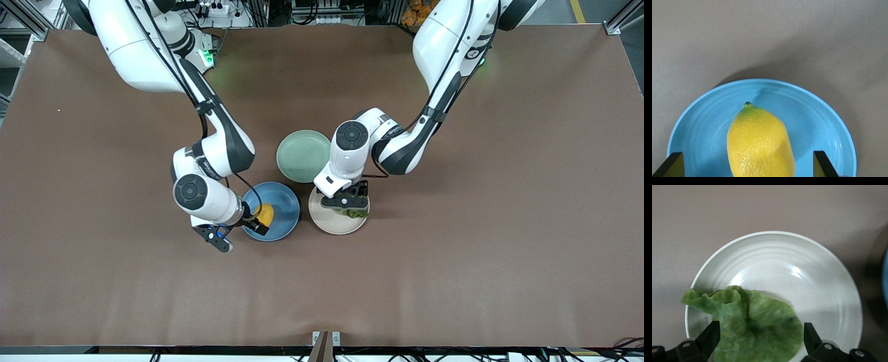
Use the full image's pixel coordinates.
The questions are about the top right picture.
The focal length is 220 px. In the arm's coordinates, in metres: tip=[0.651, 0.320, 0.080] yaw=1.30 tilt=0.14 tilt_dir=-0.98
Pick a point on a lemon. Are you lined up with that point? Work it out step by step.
Lemon: pixel (760, 150)
Spot straight below the gripper: (752, 141)
Offset right in the picture ≈ 0.007 m
Offset up in the picture ≈ -0.007 m
Picture right, in the arm's axes = (cos(yaw), sin(yaw)) = (cos(1.30), sin(1.30)) = (0.267, 0.964)
Picture up, in the arm's axes = (-sin(yaw), cos(yaw)) = (-0.964, 0.267)
Move = offset right * picture right + offset up * picture up = 0.007 * (0.267, 0.964) + (-0.007) * (-0.964, 0.267) = (0.009, 0.005) m
Goal = tip + move = (0.651, 0.320) + (0.009, 0.005) = (0.660, 0.325) m
Length of the move = sqrt(0.009^2 + 0.005^2) = 0.010 m
Lined up (within 0.02 m)? 0.010 < 0.02, so yes
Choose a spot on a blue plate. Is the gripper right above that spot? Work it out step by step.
Blue plate: pixel (821, 125)
Spot straight below the gripper: (752, 141)
Offset right in the picture ≈ 0.066 m
Offset up in the picture ≈ -0.009 m (measured in the arm's xy plane; from this camera angle, the point appears above the landing spot)
Picture right, in the arm's axes = (cos(yaw), sin(yaw)) = (cos(1.30), sin(1.30)) = (0.267, 0.964)
Picture up, in the arm's axes = (-sin(yaw), cos(yaw)) = (-0.964, 0.267)
Move = offset right * picture right + offset up * picture up = 0.066 * (0.267, 0.964) + (-0.009) * (-0.964, 0.267) = (0.026, 0.061) m
Goal = tip + move = (0.651, 0.320) + (0.026, 0.061) = (0.677, 0.381) m
Length of the move = sqrt(0.026^2 + 0.061^2) = 0.066 m
Lined up (within 0.02 m)? 0.066 >= 0.02, so no
